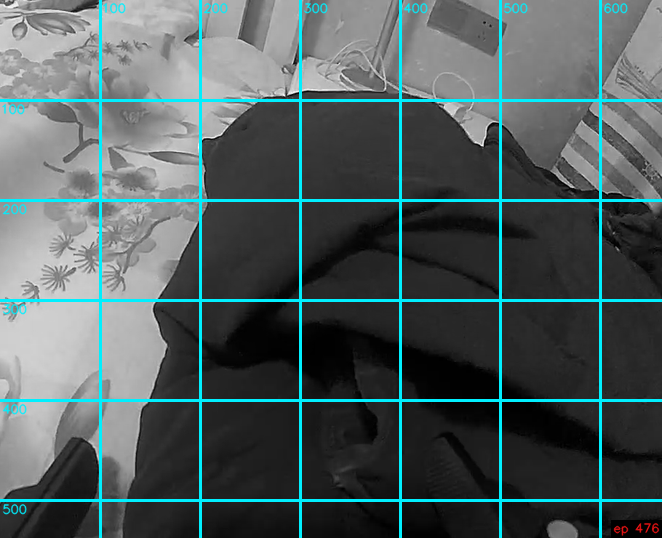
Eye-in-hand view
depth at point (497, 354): 4.8 inches.
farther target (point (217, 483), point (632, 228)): Point (632, 228).
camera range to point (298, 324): 4.9 inches.
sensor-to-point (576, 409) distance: 4.9 inches.
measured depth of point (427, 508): 4.4 inches.
